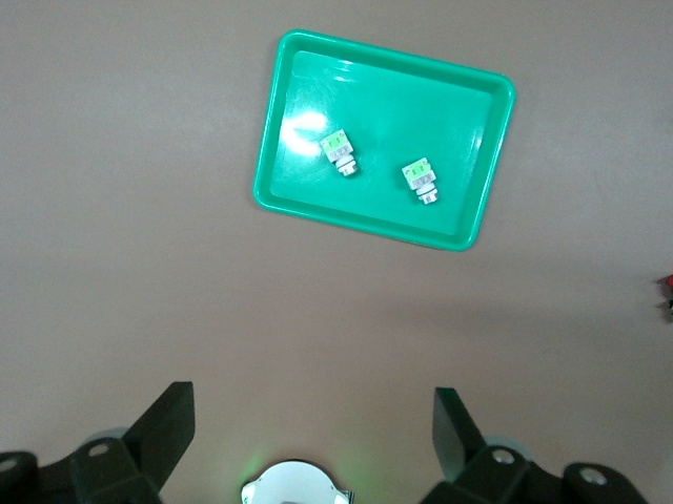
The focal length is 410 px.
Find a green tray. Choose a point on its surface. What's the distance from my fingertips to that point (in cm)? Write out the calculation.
Where the fingertips would meet: at (314, 410), depth ≈ 16.4 cm
Green tray: at (464, 117), depth ≈ 59.1 cm
Ahead = object depth - fingertip depth = 59.1 - 16.4 = 42.7 cm
Right of the fingertips ≈ 19.2 cm
Down from the fingertips ≈ -26.6 cm
Distance = √(ahead² + right² + down²) = √(42.7² + 19.2² + (-26.6)²) = 53.8 cm
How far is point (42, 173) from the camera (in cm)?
62.3
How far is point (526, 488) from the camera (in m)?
0.10
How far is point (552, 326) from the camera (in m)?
0.65
